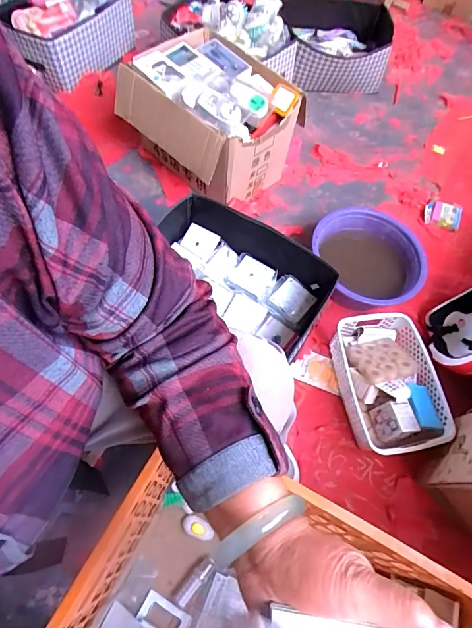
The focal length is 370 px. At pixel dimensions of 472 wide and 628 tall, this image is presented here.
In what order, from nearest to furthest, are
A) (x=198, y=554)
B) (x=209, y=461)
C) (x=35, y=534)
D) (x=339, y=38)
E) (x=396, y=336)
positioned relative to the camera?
(x=209, y=461), (x=35, y=534), (x=198, y=554), (x=396, y=336), (x=339, y=38)

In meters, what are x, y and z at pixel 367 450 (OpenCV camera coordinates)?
(0.284, 0.296, 0.806)

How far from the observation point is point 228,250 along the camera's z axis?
95.8cm

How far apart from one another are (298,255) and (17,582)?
81.4 centimetres

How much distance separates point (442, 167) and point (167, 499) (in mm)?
1313

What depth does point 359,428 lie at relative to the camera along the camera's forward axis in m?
0.784

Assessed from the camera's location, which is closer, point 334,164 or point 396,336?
point 396,336

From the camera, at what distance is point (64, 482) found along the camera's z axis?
0.317m

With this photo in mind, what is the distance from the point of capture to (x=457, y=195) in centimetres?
119.1

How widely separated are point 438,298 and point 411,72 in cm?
105.0

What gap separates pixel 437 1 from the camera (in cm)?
176.7

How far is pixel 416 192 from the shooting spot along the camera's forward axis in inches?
47.80

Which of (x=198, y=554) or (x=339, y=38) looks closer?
(x=198, y=554)

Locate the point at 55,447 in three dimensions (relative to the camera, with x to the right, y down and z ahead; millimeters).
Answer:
(-136, 101, 282)

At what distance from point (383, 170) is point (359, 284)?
0.481m

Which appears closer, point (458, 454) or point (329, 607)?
point (329, 607)

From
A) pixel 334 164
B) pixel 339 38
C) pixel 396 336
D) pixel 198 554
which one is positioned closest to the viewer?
pixel 198 554

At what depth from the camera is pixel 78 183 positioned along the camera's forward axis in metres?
0.202

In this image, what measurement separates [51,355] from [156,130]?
933 mm

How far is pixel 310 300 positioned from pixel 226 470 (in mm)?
674

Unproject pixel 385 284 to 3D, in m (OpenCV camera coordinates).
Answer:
(0.419, -0.082, 1.041)

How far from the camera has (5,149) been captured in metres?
0.176

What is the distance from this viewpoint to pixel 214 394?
0.966 ft
